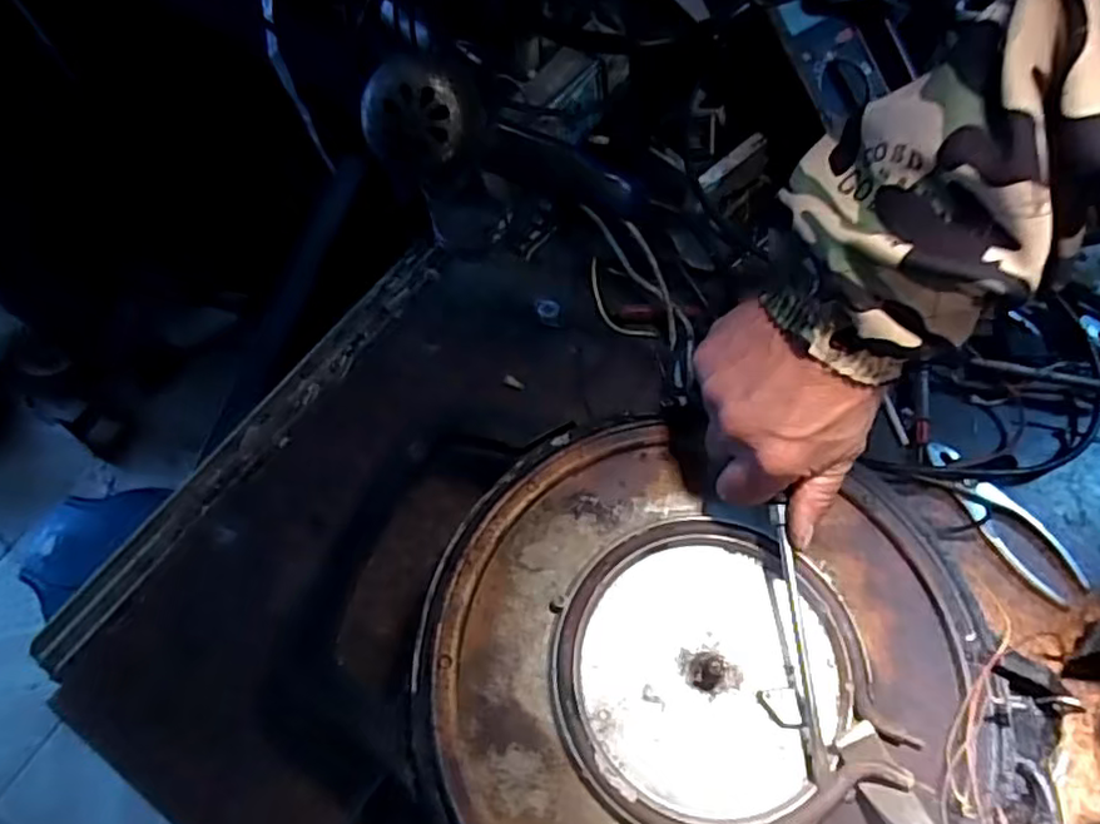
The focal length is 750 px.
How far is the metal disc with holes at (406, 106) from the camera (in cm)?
36.3
